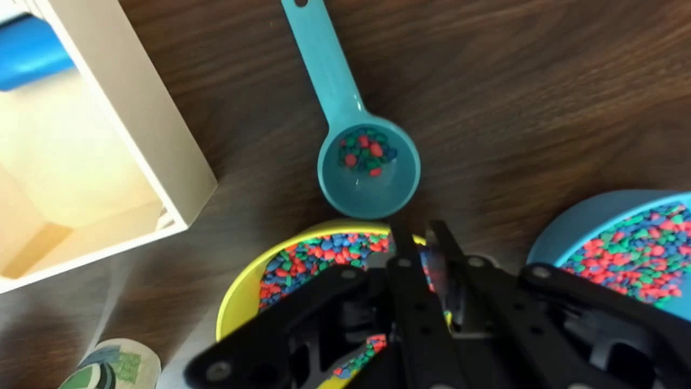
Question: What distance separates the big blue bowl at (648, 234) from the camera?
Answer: I'd estimate 28.3 centimetres.

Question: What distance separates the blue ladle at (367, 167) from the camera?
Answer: I'd estimate 25.9 centimetres.

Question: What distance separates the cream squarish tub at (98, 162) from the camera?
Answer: I'd estimate 26.7 centimetres.

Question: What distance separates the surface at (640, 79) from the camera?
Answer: I'd estimate 24.8 centimetres.

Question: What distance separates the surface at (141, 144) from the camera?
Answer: I'd estimate 20.2 centimetres.

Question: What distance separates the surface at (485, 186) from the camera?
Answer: I'd estimate 28.0 centimetres.

